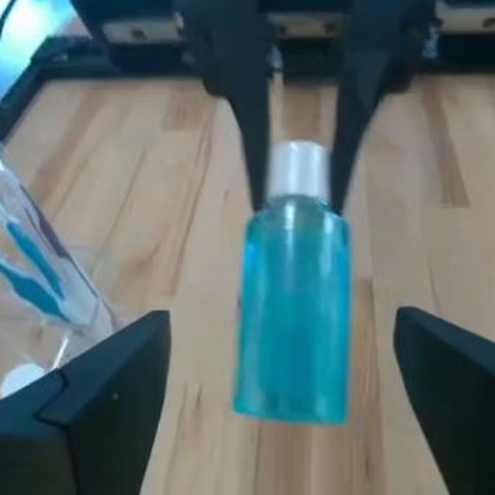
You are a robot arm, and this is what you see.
Between the small teal bottle and the white cap near (298, 163), which is tinier in actual size?
[A] the white cap
[B] the small teal bottle
[A] the white cap

Up or down in the image: which way must the white cap near (298, 163) move to reach the small teal bottle?
[A] up
[B] down
[B] down

